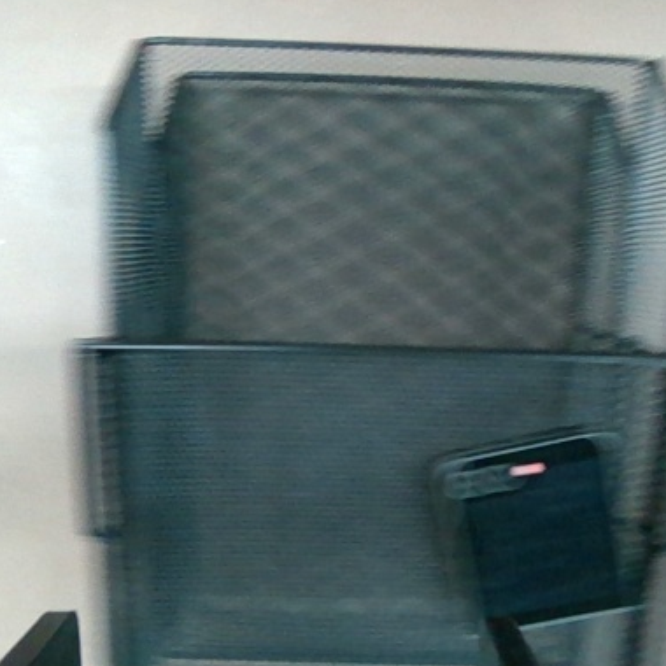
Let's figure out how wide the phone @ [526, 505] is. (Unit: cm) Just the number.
6.9

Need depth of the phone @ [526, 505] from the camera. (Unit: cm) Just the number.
29.0

